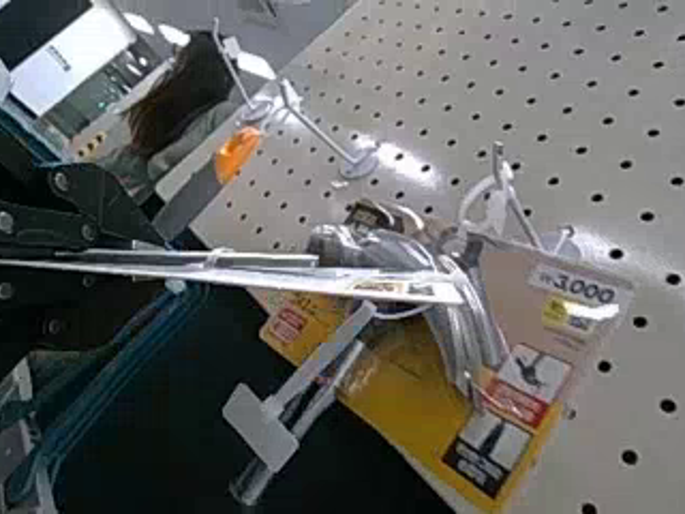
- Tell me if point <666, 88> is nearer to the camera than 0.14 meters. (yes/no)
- no
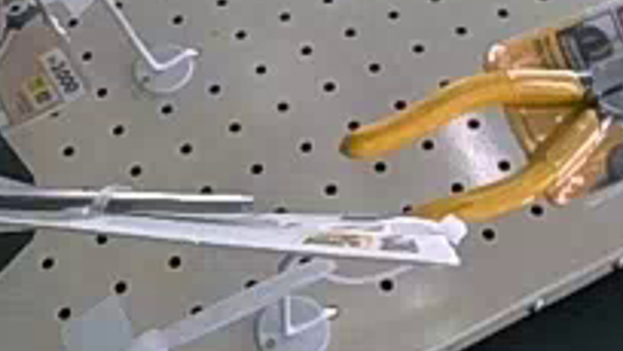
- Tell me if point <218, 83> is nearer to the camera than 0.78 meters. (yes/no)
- yes
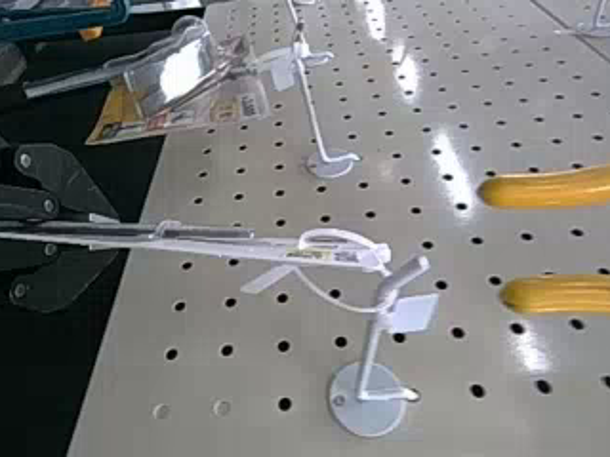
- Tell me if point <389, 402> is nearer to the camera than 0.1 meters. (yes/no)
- no
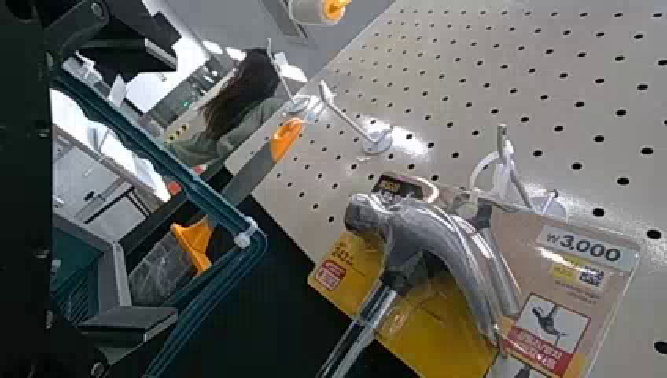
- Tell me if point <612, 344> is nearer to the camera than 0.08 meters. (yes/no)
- no
